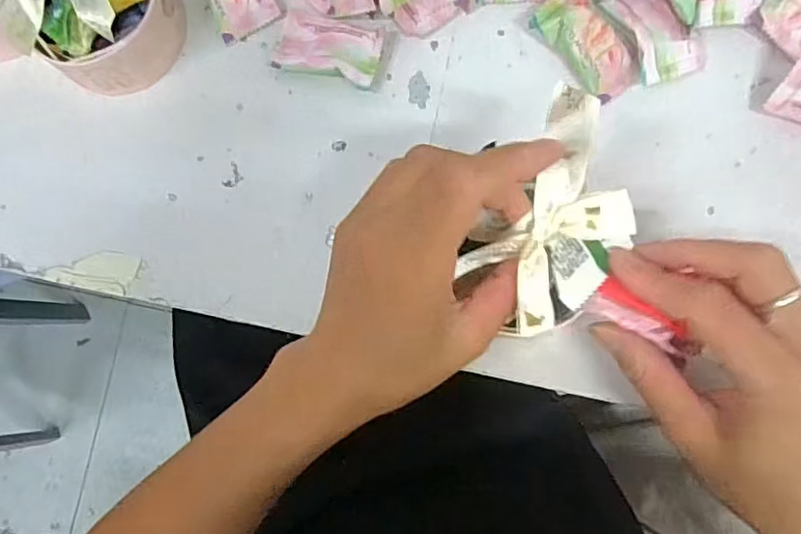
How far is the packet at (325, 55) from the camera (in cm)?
33.8
